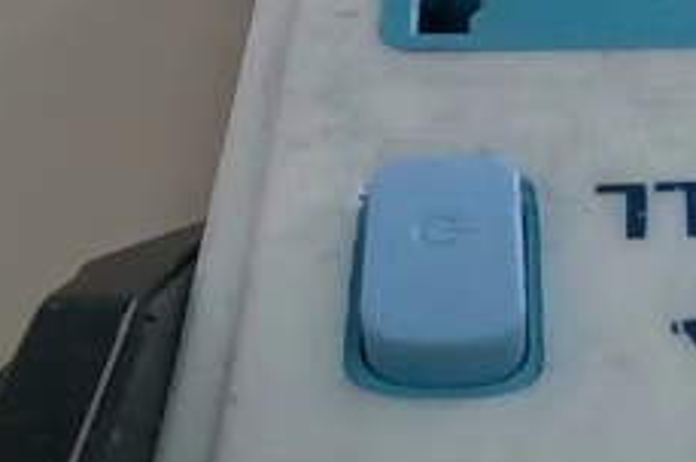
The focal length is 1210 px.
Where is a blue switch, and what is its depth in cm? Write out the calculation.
Pixel: (445, 256)
Edge pixels: (360, 272), (527, 272)
Size in the image = 527 - 360 = 167 px
True size ≈ 1.1 cm
Distance from the camera = focal length · true size / size in the image = 1210 · 1.1 / 167 = 8.0 cm
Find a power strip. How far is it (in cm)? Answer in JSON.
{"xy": [609, 408], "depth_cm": 7.4}
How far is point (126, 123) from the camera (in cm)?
14.9
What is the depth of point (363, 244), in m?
0.081
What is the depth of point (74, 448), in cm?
6.7
